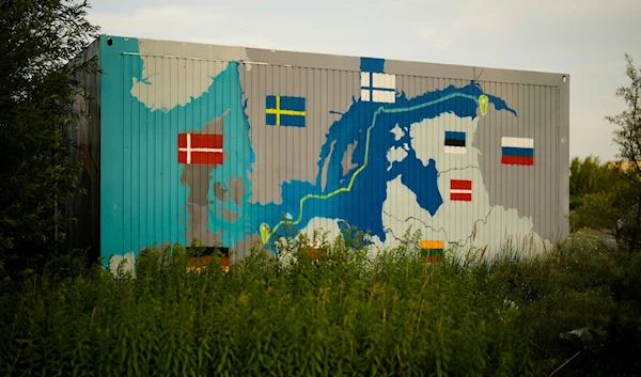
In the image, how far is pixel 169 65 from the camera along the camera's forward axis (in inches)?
377

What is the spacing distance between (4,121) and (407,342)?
4.67 meters

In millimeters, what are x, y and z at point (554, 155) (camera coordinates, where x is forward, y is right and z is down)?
(11930, 3832, -541)

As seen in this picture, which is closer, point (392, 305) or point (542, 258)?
point (392, 305)

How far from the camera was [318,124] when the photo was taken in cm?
1023

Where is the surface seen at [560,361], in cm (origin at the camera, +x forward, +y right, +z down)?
(661, 217, 157)

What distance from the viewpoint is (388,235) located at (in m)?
10.6

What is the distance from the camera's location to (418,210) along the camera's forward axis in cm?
1076

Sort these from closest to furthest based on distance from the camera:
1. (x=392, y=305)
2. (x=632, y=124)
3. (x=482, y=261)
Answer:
1. (x=392, y=305)
2. (x=632, y=124)
3. (x=482, y=261)

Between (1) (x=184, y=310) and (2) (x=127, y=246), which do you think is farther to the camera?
(2) (x=127, y=246)

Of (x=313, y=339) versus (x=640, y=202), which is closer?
(x=313, y=339)

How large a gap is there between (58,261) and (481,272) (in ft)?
16.5

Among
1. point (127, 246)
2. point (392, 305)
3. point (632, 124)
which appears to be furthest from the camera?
point (127, 246)

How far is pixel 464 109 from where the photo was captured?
438 inches

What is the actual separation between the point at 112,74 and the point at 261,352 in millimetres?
5309

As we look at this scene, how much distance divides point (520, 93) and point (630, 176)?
426 centimetres

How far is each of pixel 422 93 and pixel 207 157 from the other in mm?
3370

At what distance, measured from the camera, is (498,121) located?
11.4 meters

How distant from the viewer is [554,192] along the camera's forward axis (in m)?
11.9

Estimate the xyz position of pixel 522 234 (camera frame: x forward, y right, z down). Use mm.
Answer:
(11578, 3211, 729)

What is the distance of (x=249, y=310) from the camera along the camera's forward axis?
5488mm

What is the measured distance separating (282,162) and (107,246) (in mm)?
2566

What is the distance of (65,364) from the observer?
5.20 meters
